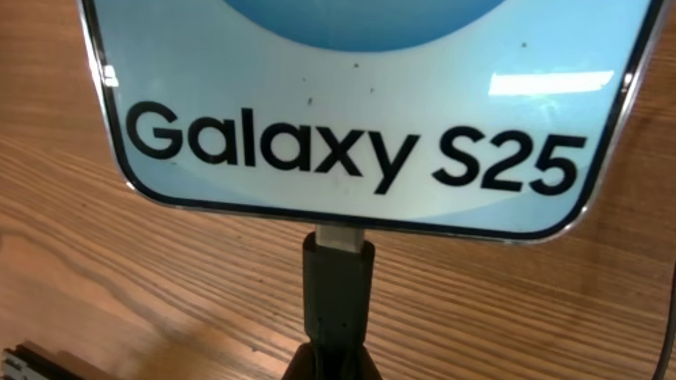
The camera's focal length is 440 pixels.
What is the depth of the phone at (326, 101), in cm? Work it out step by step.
True size ≈ 7.1 cm
Edge pixels: (100, 101), (632, 101)
Apparent size = 632 - 100 = 532 px
Depth = focal length × true size / apparent size = 440 × 7.1 / 532 = 5.9 cm
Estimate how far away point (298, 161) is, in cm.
6.3
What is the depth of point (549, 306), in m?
0.293
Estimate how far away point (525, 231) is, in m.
0.063
